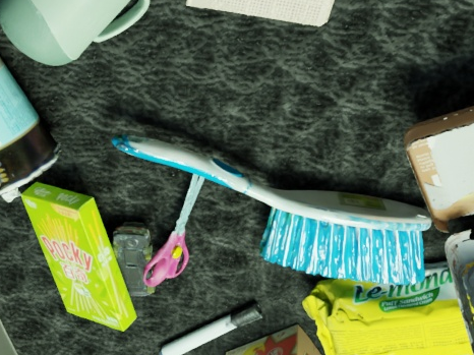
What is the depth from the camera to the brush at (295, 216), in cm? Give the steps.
Edge pixels: (112, 144), (430, 227)
True size parallel to the image plane ≈ 30.9 cm
Size in pixels = √((430 − 112)² + (227 − 144)²) = 329 px
Focal length ≈ 930 px
Depth = focal length × true size ÷ size in pixels = 930 × 30.9 ÷ 329 = 87.3 cm
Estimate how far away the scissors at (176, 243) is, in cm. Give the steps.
Edge pixels: (204, 178), (148, 287)
True size parallel to the image plane ≈ 12.0 cm
Size in pixels = √((204 − 148)² + (287 − 178)²) = 123 px
Depth = focal length × true size ÷ size in pixels = 930 × 12.0 ÷ 123 = 90.7 cm
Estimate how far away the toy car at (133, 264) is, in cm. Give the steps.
Edge pixels: (128, 222), (140, 296)
True size parallel to the image plane ≈ 7.7 cm
Size in pixels = √((140 − 128)² + (296 − 222)²) = 75 px
Depth = focal length × true size ÷ size in pixels = 930 × 7.7 ÷ 75 = 95.5 cm
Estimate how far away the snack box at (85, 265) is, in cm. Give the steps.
Edge pixels: (51, 185), (108, 327)
True size parallel to the image plane ≈ 15.4 cm
Size in pixels = √((108 − 51)² + (327 − 185)²) = 153 px
Depth = focal length × true size ÷ size in pixels = 930 × 15.4 ÷ 153 = 93.6 cm
